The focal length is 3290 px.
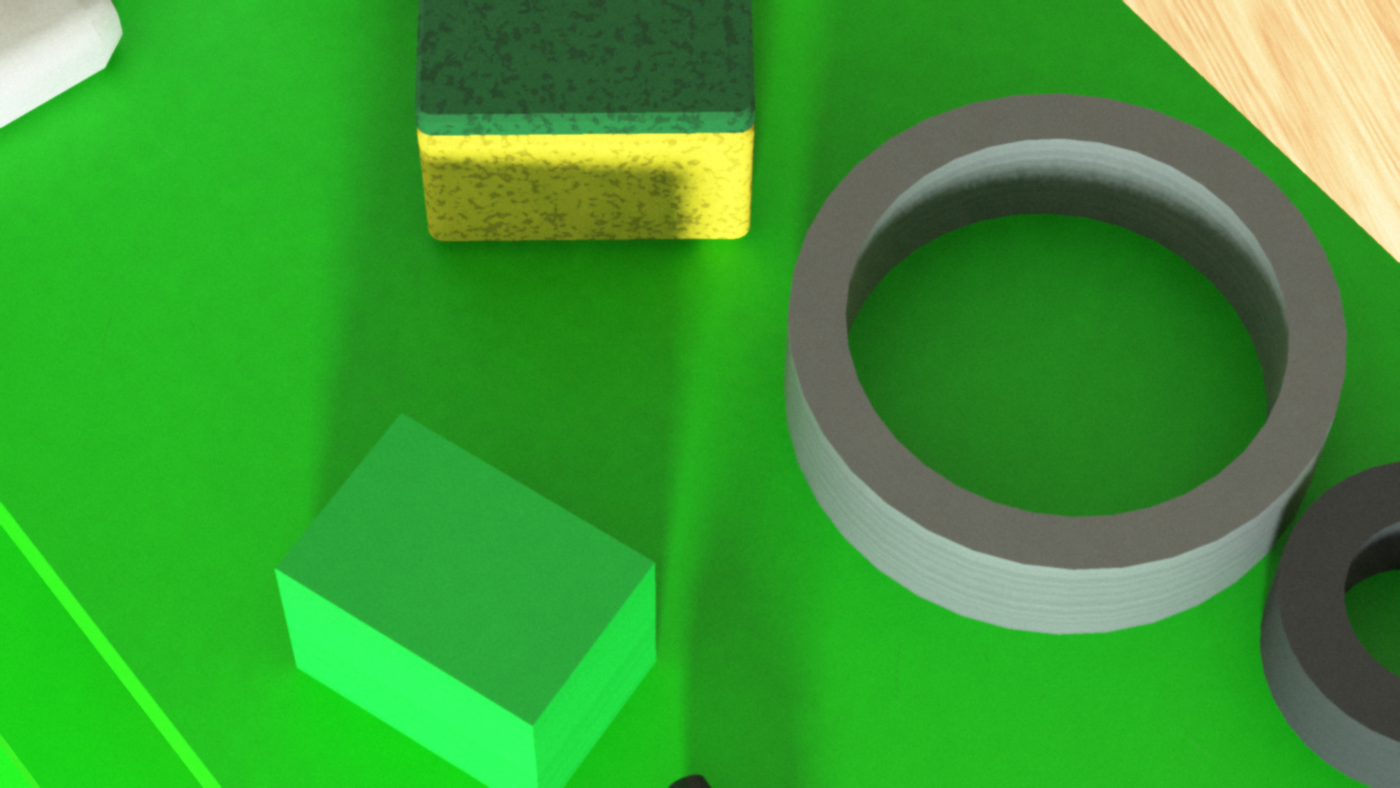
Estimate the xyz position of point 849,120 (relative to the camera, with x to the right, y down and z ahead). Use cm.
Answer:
(2.8, -5.1, 61.3)

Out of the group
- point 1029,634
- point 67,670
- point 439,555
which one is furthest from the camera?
point 67,670

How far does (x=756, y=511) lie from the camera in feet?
1.875

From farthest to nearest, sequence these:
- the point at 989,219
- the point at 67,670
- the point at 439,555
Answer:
the point at 67,670 > the point at 989,219 > the point at 439,555

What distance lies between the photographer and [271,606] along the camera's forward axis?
0.561 meters

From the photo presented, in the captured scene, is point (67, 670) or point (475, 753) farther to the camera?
point (67, 670)

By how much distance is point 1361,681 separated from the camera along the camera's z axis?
53.5cm

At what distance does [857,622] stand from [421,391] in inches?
3.49

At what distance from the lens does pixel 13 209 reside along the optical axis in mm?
602

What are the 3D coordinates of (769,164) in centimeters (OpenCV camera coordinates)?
(1.3, -4.2, 60.8)

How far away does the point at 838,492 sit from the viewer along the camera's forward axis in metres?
0.560

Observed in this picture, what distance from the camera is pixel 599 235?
1.955 feet

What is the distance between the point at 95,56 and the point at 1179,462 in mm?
212

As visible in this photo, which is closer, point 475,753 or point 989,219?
point 475,753

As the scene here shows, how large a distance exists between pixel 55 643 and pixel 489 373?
0.261 meters

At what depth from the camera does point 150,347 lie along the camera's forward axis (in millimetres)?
587

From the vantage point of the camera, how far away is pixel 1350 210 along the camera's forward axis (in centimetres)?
143.6

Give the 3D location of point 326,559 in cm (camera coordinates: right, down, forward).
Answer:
(-6.0, 2.6, 52.5)

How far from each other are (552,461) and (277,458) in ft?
0.158

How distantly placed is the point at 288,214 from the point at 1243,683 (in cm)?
19.2

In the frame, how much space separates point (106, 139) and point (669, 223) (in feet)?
0.352

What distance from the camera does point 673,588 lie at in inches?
22.20

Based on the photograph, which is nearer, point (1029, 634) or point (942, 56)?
point (1029, 634)
